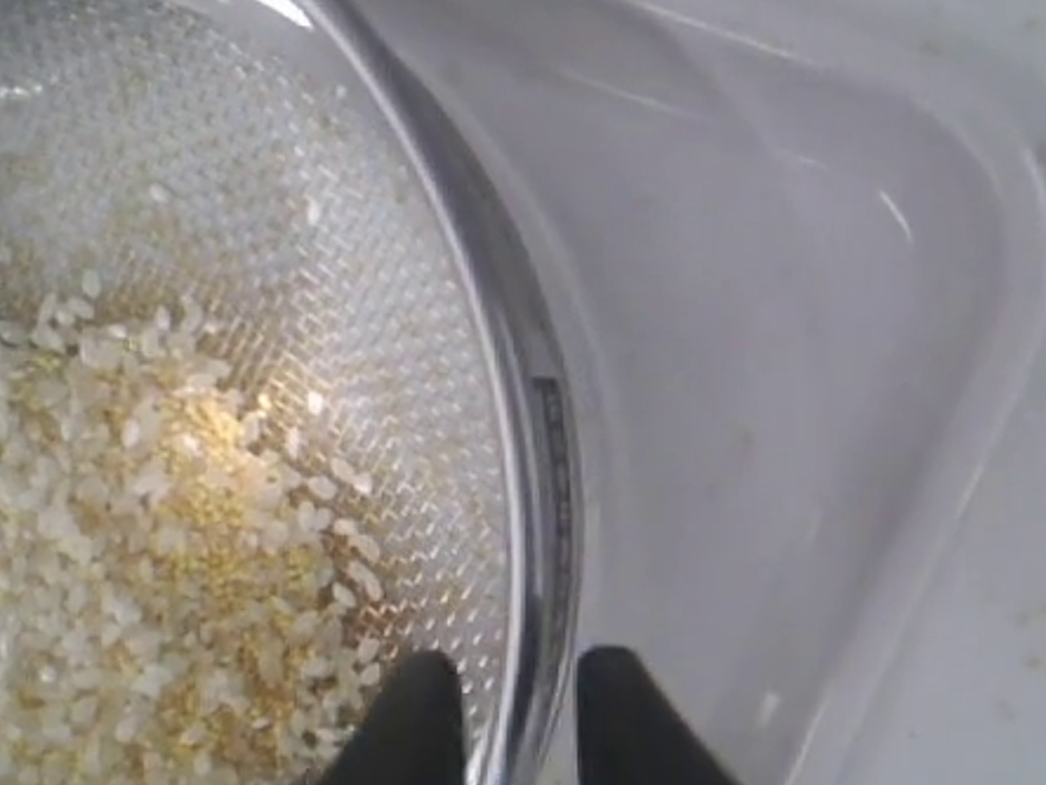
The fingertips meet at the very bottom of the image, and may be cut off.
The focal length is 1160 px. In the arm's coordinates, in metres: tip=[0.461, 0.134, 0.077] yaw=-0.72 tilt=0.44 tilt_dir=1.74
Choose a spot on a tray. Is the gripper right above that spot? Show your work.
Tray: at (849, 309)
Where the gripper would land: (612, 656)
Error right in the image ≈ 0.031 m
Error up in the image ≈ 0.051 m
Image right, in the arm's axes = (cos(yaw), sin(yaw)) = (cos(-0.72), sin(-0.72)) = (0.752, -0.659)
Image up, in the arm's axes = (-sin(yaw), cos(yaw)) = (0.659, 0.752)
Move = error right · image right + error up · image up = 0.031 · (0.752, -0.659) + 0.051 · (0.659, 0.752) = (0.057, 0.018) m
Goal = tip + move = (0.461, 0.134) + (0.057, 0.018) = (0.518, 0.152) m
Distance to move = √(0.057² + 0.018²) = 0.060 m
Lined up (within 0.02 m)? 0.060 ≥ 0.02, so no
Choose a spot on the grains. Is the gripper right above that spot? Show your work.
Grains: at (71, 597)
Where the gripper would land: (612, 656)
Error right in the image ≈ -0.088 m
Error up in the image ≈ 0.003 m
Image right, in the arm's axes = (cos(yaw), sin(yaw)) = (cos(-0.72), sin(-0.72)) = (0.752, -0.659)
Image up, in the arm's axes = (-sin(yaw), cos(yaw)) = (0.659, 0.752)
Move = error right · image right + error up · image up = -0.088 · (0.752, -0.659) + 0.003 · (0.659, 0.752) = (-0.064, 0.060) m
Goal = tip + move = (0.461, 0.134) + (-0.064, 0.060) = (0.397, 0.194) m
Distance to move = √((-0.064)² + 0.060²) = 0.088 m
Lined up (within 0.02 m)? 0.088 ≥ 0.02, so no
